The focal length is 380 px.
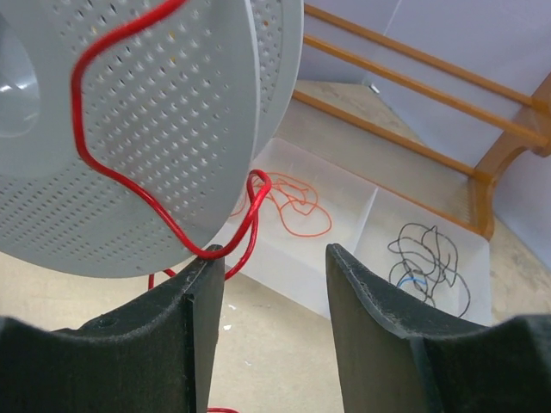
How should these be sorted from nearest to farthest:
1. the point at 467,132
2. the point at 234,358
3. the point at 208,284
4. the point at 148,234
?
the point at 208,284, the point at 148,234, the point at 234,358, the point at 467,132

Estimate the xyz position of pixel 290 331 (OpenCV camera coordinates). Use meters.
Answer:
(0.014, 0.118, 0.350)

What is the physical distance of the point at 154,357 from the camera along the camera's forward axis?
0.213 ft

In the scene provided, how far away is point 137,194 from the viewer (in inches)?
5.37

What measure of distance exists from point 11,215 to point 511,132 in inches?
19.53

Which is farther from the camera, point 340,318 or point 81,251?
point 81,251

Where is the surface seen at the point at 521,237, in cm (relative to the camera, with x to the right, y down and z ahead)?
(39.2, 4.9, 58.8)

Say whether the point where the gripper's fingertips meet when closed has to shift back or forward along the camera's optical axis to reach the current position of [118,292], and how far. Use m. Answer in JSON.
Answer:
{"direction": "forward", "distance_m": 0.184}

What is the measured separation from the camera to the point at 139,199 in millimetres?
138

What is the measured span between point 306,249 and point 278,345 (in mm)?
122

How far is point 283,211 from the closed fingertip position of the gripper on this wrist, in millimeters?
312

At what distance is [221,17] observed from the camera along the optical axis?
9.2 cm

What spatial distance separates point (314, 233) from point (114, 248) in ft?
1.018

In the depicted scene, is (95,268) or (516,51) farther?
(516,51)

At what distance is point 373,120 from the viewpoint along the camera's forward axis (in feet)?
2.360

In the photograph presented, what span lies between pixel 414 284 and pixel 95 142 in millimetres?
382

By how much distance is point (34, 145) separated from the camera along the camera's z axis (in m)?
0.134

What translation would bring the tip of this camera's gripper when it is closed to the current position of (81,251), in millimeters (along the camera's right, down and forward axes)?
(-86, 3, 16)

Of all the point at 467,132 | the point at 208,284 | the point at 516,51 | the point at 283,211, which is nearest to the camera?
the point at 208,284

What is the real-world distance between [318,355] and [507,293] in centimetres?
28.3

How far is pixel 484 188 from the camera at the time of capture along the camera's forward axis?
557mm

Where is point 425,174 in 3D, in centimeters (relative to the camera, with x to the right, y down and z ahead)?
(24.5, -5.2, 60.7)

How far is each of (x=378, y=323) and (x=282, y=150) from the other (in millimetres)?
423

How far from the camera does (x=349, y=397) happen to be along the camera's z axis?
10.1cm

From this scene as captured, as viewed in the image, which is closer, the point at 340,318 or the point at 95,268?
the point at 340,318

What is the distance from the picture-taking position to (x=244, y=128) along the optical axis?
112 mm

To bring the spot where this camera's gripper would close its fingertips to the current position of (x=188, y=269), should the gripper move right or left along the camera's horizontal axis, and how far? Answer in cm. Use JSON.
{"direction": "left", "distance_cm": 2.6}
